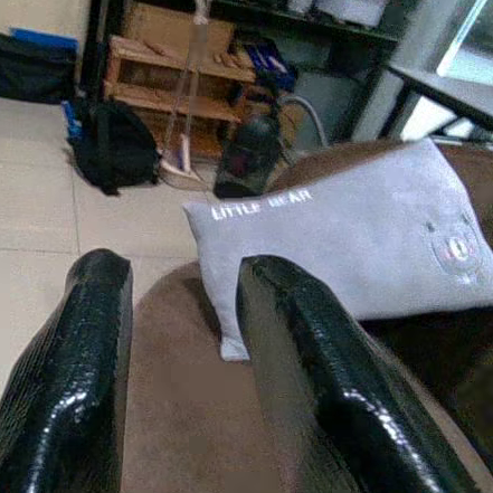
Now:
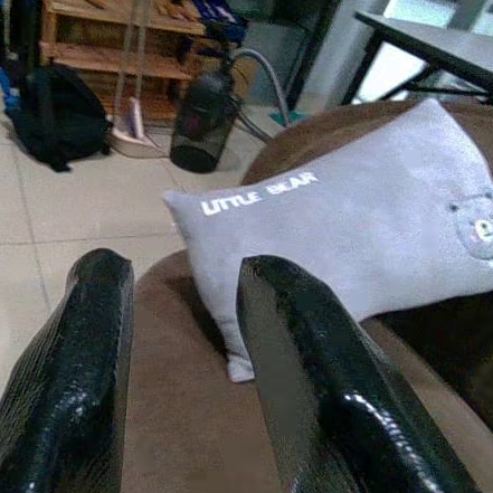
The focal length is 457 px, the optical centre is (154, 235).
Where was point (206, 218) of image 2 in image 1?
[214, 222]
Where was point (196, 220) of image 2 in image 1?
[205, 224]
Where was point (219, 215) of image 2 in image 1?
[225, 220]
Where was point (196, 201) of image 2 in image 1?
[207, 208]
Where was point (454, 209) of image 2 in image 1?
[431, 230]
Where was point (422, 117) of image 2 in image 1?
[414, 153]
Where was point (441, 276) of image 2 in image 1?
[416, 287]
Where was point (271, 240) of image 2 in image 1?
[267, 244]
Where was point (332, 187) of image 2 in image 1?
[324, 203]
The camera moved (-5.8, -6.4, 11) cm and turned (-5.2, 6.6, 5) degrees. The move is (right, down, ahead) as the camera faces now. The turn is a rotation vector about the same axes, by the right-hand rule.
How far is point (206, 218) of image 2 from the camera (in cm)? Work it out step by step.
Match in image 1: (214, 222)
Lens distortion: small
With the camera's turn undone = (214, 222) rotated by (5.2, -6.6, -5) degrees = (158, 178)
Disparity in x = 158 - 206 = -48 px
Pixels from centre = 158 - 154 = 4 px
Depth = (focal length * move right - pixels from centre * move ahead) / disparity = (457 * (-5.8) - 4 * 11) / (-48) = (-2650.6 - 44) / (-48) = -2694.6 / (-48) = 56.1 cm
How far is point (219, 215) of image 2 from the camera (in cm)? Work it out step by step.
Match in image 1: (225, 220)
Lens distortion: small
With the camera's turn undone = (225, 220) rotated by (5.2, -6.6, -5) degrees = (169, 175)
Disparity in x = 169 - 219 = -50 px
Pixels from centre = 169 - 154 = 15 px
Depth = (focal length * move right - pixels from centre * move ahead) / disparity = (457 * (-5.8) - 15 * 11) / (-50) = (-2650.6 - 165) / (-50) = -2815.6 / (-50) = 56.3 cm
